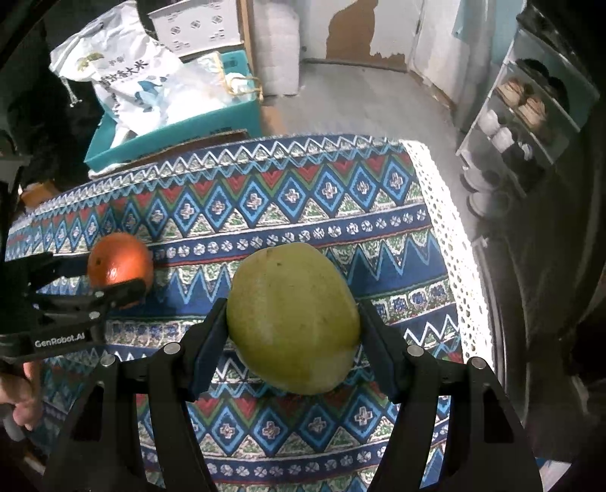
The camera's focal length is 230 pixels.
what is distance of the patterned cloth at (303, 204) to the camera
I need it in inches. 8.6 in
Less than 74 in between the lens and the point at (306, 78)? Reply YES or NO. YES
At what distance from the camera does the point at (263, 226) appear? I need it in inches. 8.4 in
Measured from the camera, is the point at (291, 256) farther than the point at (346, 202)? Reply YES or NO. NO
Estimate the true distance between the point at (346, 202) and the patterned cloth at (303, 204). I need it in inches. 1.6 in
